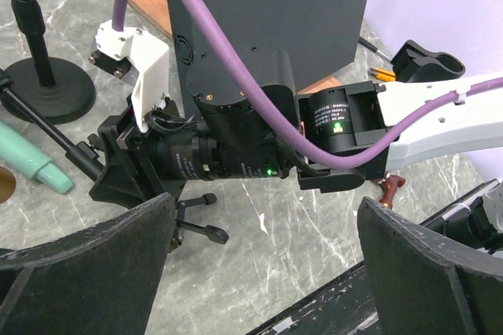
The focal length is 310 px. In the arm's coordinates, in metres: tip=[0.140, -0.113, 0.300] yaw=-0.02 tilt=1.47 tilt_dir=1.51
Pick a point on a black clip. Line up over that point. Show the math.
Black clip: at (420, 66)
Going straight down, the gripper lands at: (175, 298)
Error right in the image ≈ 0.230 m
Error up in the image ≈ 0.265 m
Image right, in the arm's axes = (cos(yaw), sin(yaw)) = (cos(-0.02), sin(-0.02)) = (1.000, -0.020)
Image up, in the arm's axes = (-sin(yaw), cos(yaw)) = (0.020, 1.000)
Move = error right × image right + error up × image up = 0.230 × (1.000, -0.020) + 0.265 × (0.020, 1.000) = (0.235, 0.260) m
Goal = tip + move = (0.140, -0.113) + (0.235, 0.260) = (0.375, 0.147) m
Length of the move = √(0.235² + 0.260²) = 0.350 m
Already lined up (within 0.02 m)? 0.350 ≥ 0.02, so no
